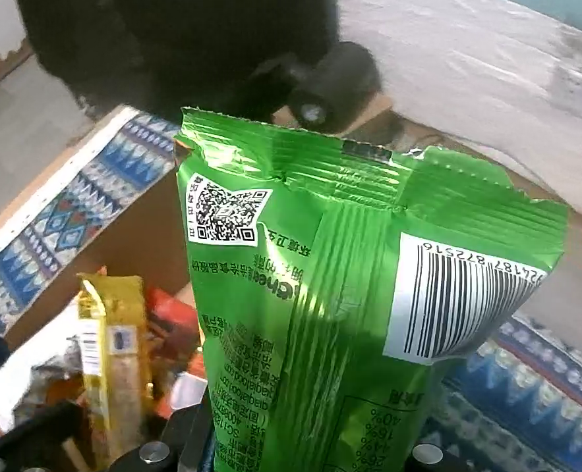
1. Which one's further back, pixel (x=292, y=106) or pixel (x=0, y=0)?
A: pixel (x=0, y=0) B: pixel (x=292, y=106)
A
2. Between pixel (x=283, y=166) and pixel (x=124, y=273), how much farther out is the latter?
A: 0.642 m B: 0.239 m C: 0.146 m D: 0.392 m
B
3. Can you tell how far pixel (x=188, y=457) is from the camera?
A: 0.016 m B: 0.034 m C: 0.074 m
C
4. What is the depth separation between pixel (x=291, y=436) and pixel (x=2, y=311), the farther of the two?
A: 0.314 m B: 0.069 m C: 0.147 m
A
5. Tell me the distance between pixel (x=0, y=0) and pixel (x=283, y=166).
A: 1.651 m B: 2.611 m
B
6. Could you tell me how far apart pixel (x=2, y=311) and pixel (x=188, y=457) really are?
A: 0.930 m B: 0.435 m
B
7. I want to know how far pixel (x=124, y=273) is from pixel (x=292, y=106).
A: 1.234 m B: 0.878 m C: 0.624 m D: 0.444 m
C
